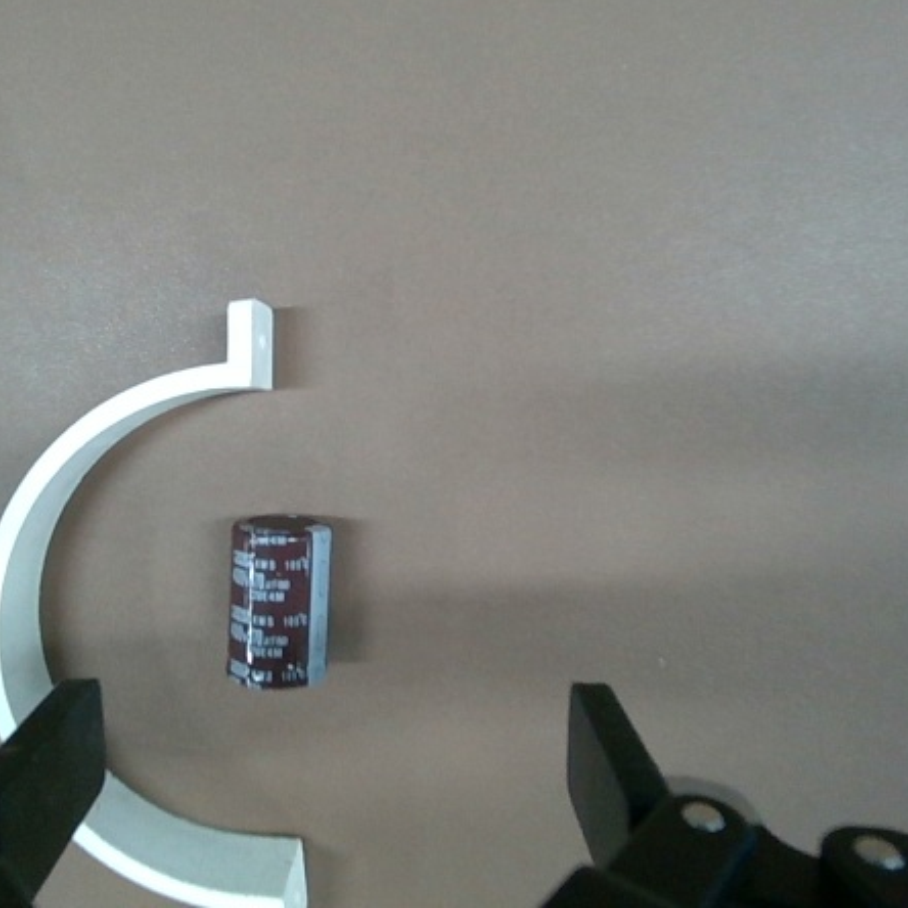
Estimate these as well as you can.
Query: Which side of the white curved bracket do I put my fingers on to slide it closer to the gripper, right or left, in the camera view? Answer in JSON.
Result: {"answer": "left"}
Query: Answer false or true: in the wrist camera view, the gripper is to the left of the white curved bracket. Answer in JSON.
Result: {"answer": "false"}
